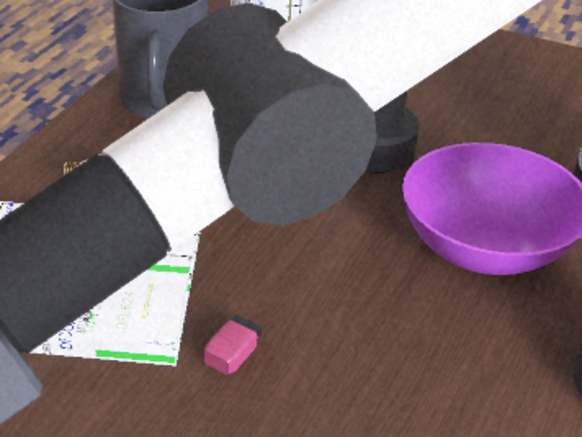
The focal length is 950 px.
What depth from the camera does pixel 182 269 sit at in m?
0.699

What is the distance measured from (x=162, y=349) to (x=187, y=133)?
0.282m

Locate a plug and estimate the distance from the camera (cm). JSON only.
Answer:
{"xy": [232, 344], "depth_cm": 64.7}

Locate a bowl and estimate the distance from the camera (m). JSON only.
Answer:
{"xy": [496, 207], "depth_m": 0.794}

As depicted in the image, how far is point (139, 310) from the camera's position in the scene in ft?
2.178

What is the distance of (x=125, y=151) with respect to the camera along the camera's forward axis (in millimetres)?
392

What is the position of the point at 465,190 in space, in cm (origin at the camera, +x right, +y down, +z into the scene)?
(13.7, -2.2, 79.6)

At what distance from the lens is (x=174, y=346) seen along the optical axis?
64.0 centimetres

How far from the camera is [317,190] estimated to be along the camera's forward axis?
41.7 cm

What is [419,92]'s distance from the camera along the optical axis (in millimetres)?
938

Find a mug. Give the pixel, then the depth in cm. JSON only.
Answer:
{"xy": [152, 31], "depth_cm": 82.1}

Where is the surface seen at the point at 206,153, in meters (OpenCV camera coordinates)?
(-0.035, -0.027, 0.392)

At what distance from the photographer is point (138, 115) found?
88.8 cm

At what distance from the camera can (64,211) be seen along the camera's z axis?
377mm
